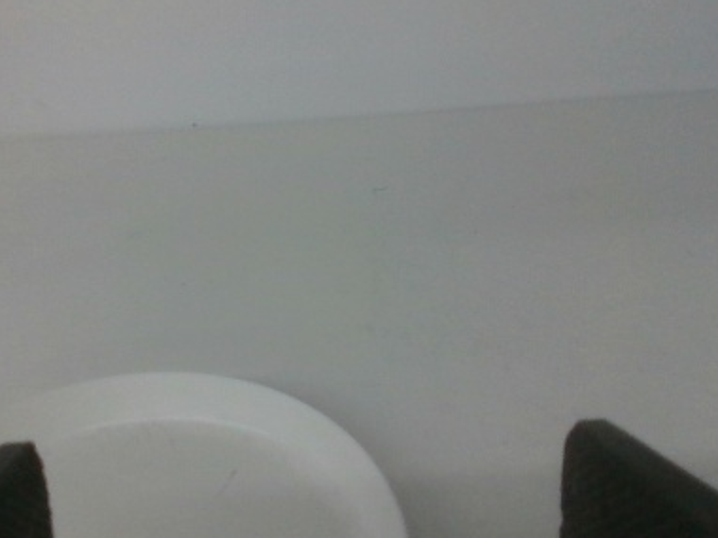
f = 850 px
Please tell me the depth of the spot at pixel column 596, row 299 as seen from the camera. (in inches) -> 16.4
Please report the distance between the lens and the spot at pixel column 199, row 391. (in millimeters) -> 339
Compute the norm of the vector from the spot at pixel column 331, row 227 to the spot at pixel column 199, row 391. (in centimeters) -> 16.9
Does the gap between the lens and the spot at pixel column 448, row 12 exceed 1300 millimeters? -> No
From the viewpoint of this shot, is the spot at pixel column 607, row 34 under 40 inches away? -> Yes
